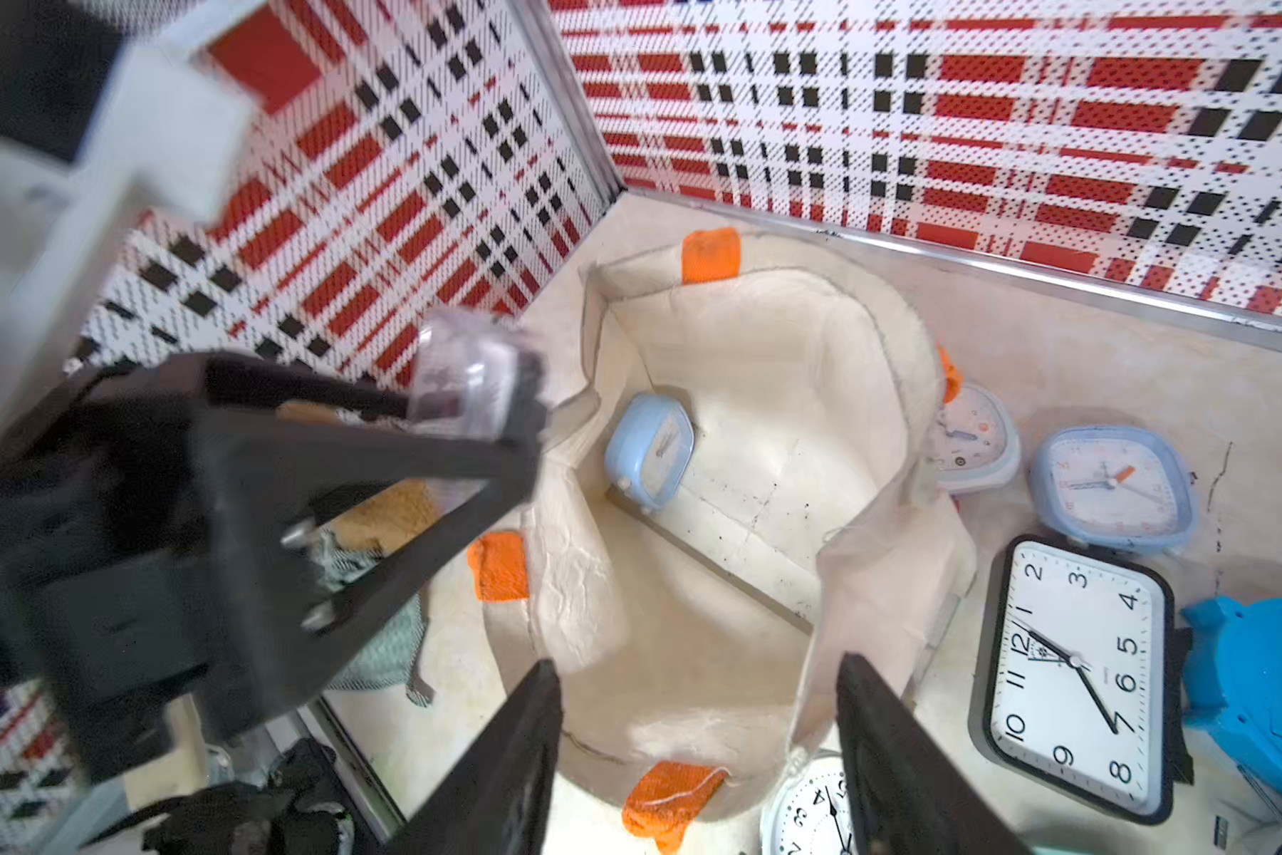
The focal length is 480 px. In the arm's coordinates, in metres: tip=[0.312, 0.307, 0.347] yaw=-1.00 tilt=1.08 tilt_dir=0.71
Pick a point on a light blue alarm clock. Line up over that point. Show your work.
Light blue alarm clock: at (1108, 476)
Going straight down, the gripper lands at: (778, 740)
Gap right in the image: about 0.259 m
Gap up in the image: about 0.166 m
Image right, in the arm's axes = (cos(yaw), sin(yaw)) = (cos(-1.00), sin(-1.00)) = (0.540, -0.841)
Image up, in the arm's axes = (-sin(yaw), cos(yaw)) = (0.841, 0.540)
Move = gap right * image right + gap up * image up = 0.259 * (0.540, -0.841) + 0.166 * (0.841, 0.540) = (0.279, -0.128) m
Target = tip + move = (0.312, 0.307) + (0.279, -0.128) = (0.591, 0.179) m
Length of the move = sqrt(0.279^2 + (-0.128)^2) = 0.307 m
Lined up before moving (within 0.02 m)? 0.307 >= 0.02, so no
